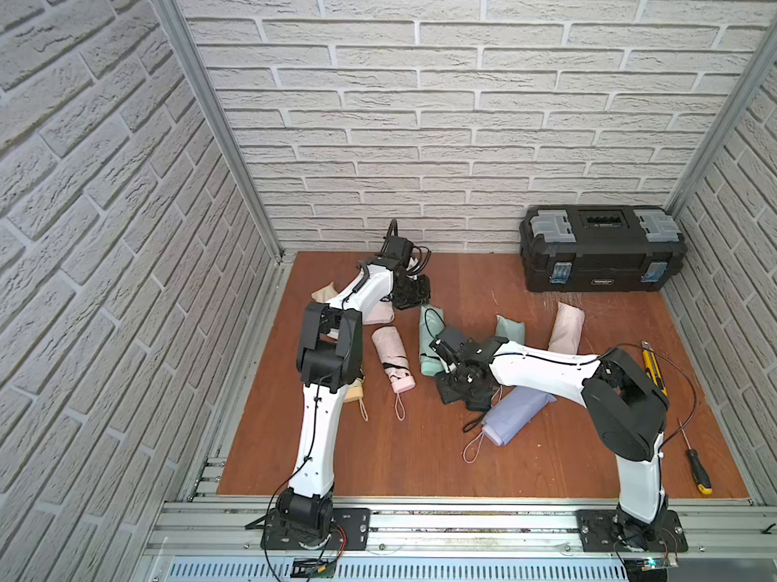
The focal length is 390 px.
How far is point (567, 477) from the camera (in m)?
0.826
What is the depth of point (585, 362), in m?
0.546
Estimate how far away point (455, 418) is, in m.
0.901
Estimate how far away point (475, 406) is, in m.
0.904
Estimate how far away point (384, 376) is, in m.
0.959
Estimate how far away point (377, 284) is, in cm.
74.2
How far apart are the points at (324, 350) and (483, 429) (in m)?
0.421
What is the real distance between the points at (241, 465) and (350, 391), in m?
0.267
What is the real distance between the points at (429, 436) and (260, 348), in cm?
50.5
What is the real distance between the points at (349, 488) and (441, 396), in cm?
27.0
